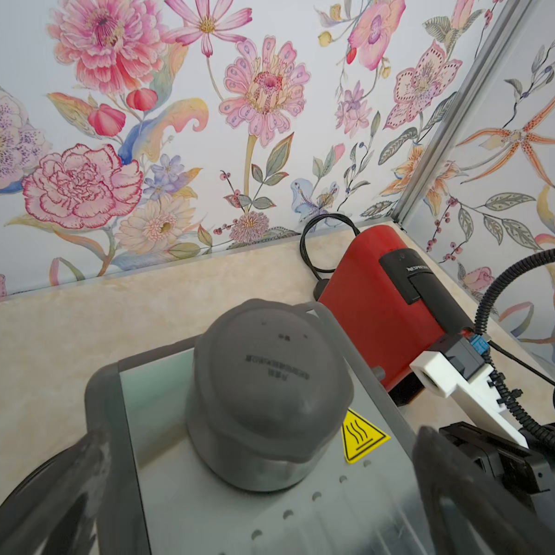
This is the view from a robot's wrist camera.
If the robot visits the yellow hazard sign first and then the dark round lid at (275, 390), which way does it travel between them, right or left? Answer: Left.
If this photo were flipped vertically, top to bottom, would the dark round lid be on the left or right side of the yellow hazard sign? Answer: Left.
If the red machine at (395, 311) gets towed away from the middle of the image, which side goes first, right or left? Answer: Right.
